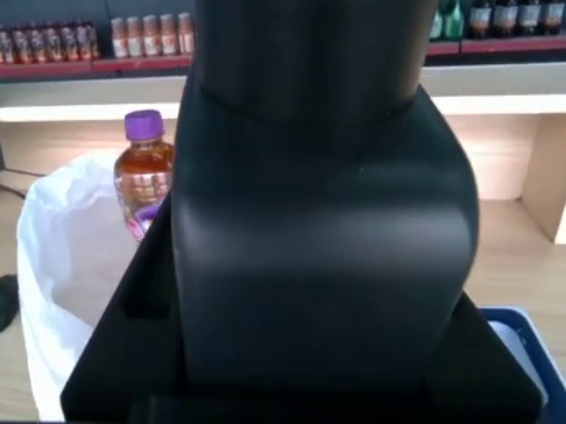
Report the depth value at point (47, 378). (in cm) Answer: ~30.9 cm
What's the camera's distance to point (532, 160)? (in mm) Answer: ~616 mm
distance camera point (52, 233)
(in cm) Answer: ~36.3 cm
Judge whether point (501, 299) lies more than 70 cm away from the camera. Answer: no
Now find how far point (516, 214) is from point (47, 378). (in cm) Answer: ~57.0 cm
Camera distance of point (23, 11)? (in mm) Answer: ~1909 mm
